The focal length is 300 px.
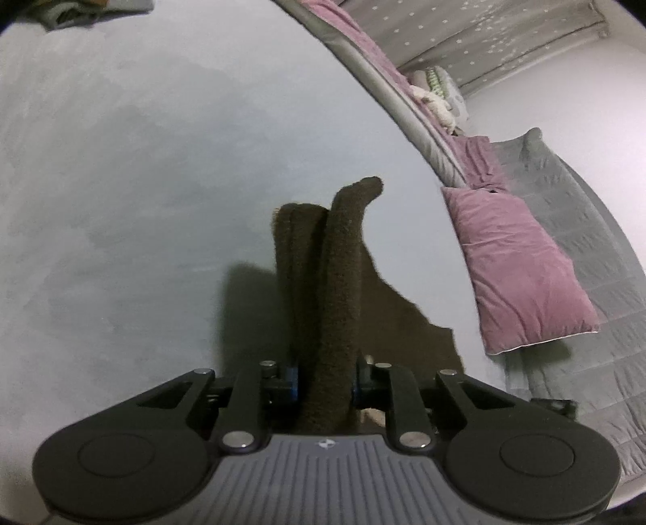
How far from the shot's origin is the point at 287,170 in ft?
1.088

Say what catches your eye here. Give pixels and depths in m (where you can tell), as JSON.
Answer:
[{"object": "bunched brown sweater", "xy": [328, 282]}, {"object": "pale bed", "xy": [162, 182], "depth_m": 0.201}]

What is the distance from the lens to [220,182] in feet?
0.815

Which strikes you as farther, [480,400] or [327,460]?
[480,400]

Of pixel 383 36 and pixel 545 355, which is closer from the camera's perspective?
pixel 545 355

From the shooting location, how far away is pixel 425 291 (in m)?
0.516

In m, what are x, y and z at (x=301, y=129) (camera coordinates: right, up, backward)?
(-0.035, 0.214, -0.395)

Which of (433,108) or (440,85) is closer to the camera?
(433,108)

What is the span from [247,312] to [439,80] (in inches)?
86.25

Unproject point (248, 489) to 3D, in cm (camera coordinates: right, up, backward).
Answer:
(-1.5, -4.0, -4.5)

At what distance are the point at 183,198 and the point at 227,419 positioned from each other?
19.6 centimetres

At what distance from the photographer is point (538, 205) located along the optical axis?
107.3 cm

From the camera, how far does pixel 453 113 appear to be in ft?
5.115

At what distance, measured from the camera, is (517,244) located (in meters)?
0.767

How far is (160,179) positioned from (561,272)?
0.940 metres

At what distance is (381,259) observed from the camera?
42.4 centimetres

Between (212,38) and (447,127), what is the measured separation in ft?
3.324

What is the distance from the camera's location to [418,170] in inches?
33.31
